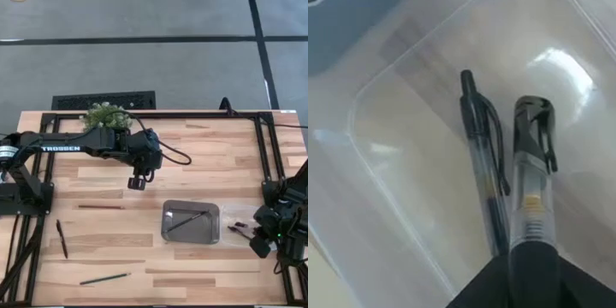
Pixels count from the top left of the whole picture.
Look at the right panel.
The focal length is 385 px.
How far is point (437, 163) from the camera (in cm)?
17.7
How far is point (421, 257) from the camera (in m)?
0.18
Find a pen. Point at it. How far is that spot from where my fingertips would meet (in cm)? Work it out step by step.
Where the fingertips would meet: pixel (527, 267), depth ≈ 10.9 cm
Pen: pixel (487, 165), depth ≈ 16.7 cm
Forward = object depth − fingertip depth = 16.7 − 10.9 = 5.8 cm
Right of the fingertips ≈ -1.1 cm
Down from the fingertips ≈ -3.4 cm
Distance = √(forward² + right² + down²) = √(5.8² + (-1.1)² + (-3.4)²) = 6.8 cm
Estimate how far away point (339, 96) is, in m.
0.19
